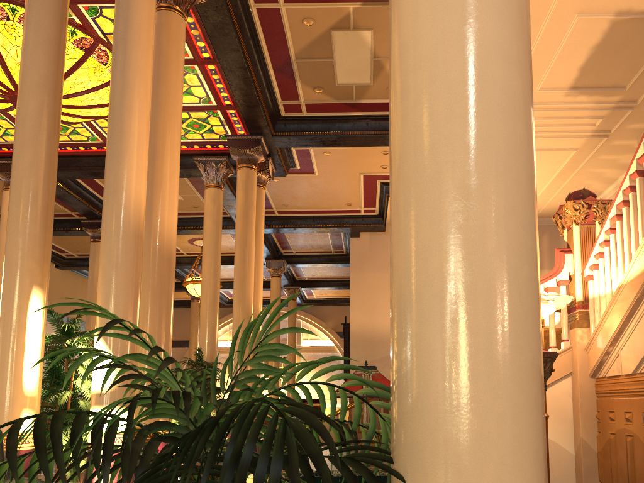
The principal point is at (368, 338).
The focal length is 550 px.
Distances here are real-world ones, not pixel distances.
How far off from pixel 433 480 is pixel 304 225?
14240 mm

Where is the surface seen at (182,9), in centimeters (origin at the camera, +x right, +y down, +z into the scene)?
(-204, -358, 594)

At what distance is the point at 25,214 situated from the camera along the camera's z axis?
472 centimetres

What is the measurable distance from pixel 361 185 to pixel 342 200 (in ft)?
3.57

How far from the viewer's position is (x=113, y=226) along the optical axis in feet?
15.4

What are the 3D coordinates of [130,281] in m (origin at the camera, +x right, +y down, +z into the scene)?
(-2.03, -0.49, 4.71)

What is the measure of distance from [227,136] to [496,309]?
9.64 m

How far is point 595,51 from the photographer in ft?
26.8

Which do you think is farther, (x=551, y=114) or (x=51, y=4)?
(x=551, y=114)

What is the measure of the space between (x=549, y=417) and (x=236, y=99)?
6.76 m

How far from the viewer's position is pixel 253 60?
25.9 feet

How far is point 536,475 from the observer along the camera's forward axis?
114cm

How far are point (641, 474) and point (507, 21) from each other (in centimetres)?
415

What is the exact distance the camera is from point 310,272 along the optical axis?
831 inches

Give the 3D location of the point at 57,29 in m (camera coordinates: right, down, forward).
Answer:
(-2.87, -2.85, 5.03)

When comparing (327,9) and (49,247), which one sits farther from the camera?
(327,9)

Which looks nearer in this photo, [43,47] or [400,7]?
[400,7]

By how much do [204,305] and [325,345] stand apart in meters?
16.3

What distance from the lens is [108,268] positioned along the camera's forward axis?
465 centimetres

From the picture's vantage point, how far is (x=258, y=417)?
1.02 m

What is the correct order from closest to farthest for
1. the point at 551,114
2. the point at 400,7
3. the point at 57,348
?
the point at 400,7
the point at 57,348
the point at 551,114

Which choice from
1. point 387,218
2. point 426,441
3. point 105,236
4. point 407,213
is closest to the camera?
point 426,441

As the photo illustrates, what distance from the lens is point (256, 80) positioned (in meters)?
8.19
